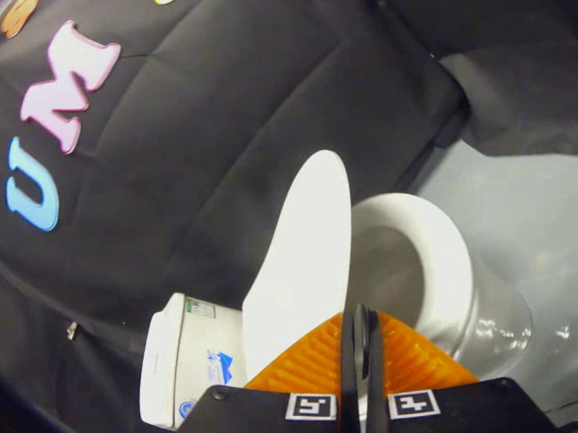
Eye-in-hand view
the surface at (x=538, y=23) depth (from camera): 11.1 inches
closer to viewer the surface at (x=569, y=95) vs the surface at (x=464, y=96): the surface at (x=569, y=95)
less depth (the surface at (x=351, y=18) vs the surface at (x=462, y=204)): the surface at (x=351, y=18)
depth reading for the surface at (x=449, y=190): 29.8 inches
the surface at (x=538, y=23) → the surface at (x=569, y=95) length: 8.1 inches
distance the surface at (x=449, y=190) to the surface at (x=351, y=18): 24.3 inches
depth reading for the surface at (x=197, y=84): 24.4 inches
